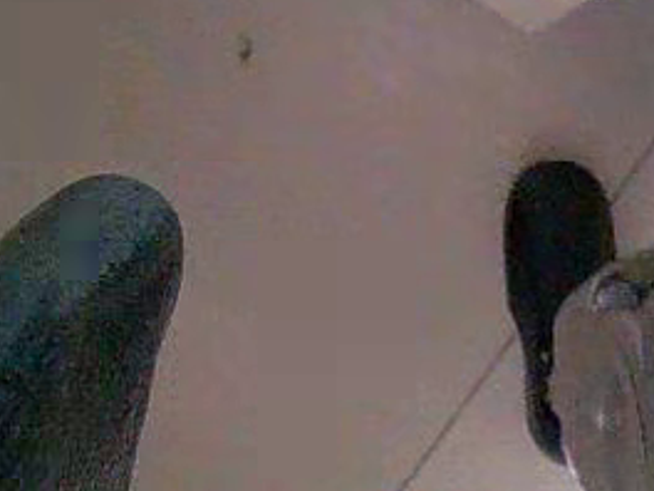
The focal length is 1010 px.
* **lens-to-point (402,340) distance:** 63.2 centimetres.
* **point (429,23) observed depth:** 60.1 centimetres.
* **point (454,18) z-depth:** 59.9 centimetres.
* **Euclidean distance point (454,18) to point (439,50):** 2.1 centimetres.
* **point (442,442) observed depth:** 64.0 centimetres.
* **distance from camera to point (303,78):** 61.7 centimetres.
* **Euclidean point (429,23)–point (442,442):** 26.1 centimetres.
